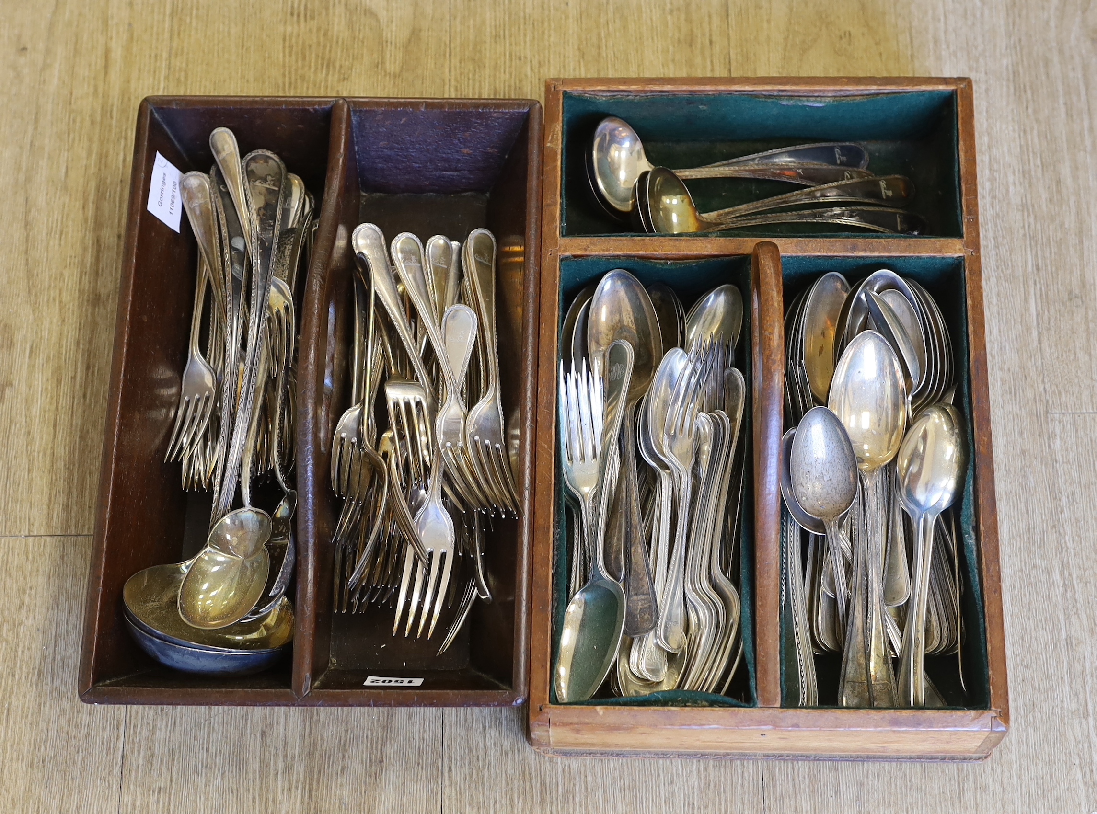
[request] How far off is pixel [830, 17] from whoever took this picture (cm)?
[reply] About 85.7 centimeters
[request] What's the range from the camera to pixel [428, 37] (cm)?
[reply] About 85.5 centimeters
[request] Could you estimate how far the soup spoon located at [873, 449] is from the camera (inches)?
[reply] About 28.5 inches
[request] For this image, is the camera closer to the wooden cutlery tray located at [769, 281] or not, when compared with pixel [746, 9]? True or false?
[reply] True
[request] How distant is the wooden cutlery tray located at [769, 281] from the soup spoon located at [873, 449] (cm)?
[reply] About 11.3 centimeters
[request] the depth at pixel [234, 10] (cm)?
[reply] About 85.9 centimeters
